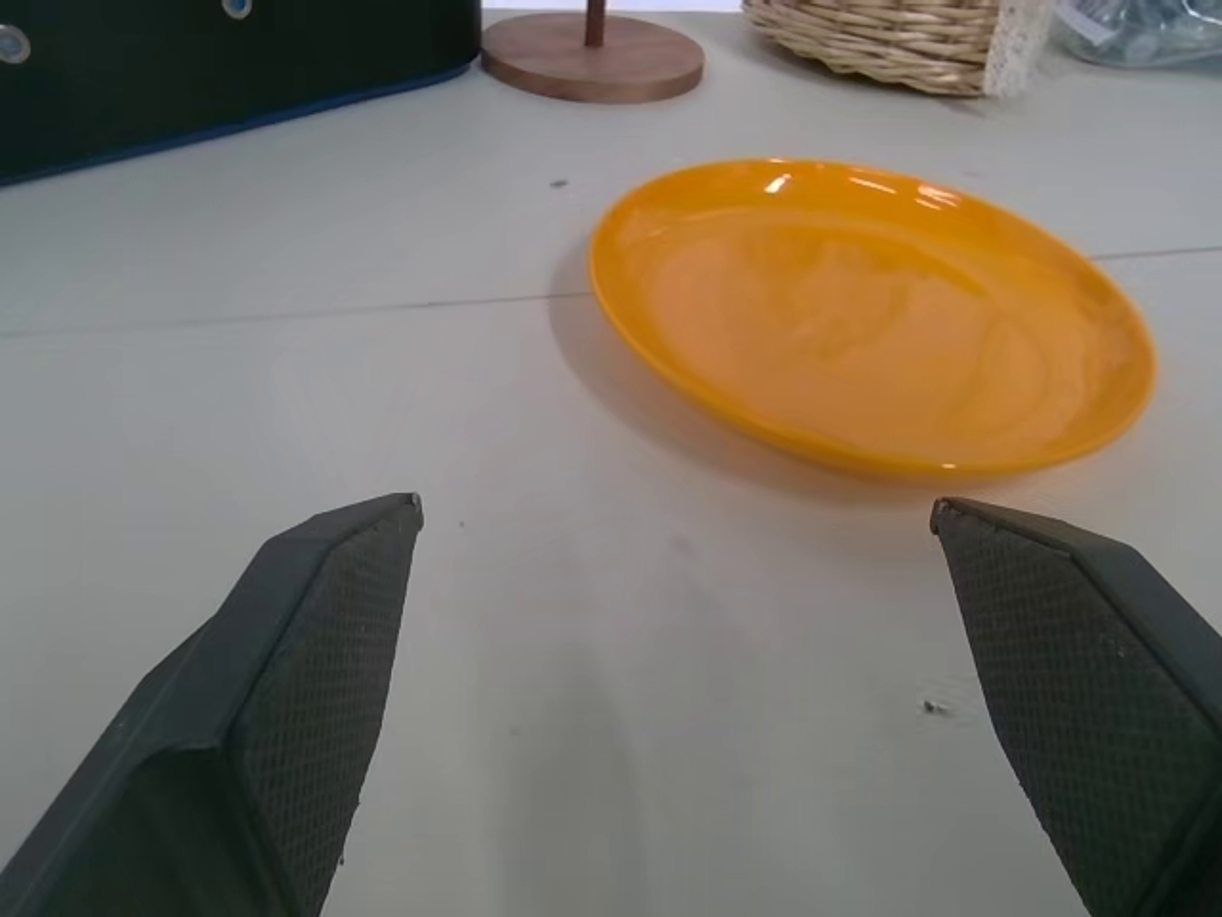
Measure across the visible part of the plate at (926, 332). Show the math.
Real size: about 18.6 cm
Edges: (590, 261), (1153, 380)
Size in pixels = sqrt((1153 - 590)^2 + (380 - 261)^2) = 575 px
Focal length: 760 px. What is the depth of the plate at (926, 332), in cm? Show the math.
Depth = focal length * real size / size in pixels = 760 * 18.6 / 575 = 24.6 cm
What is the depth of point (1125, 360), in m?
0.25
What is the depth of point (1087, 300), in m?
0.28
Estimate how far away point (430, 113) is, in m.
0.40
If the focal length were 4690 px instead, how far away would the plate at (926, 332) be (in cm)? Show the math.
Depth = focal length * real size / size in pixels = 4690 * 18.6 / 575 = 151.7 cm
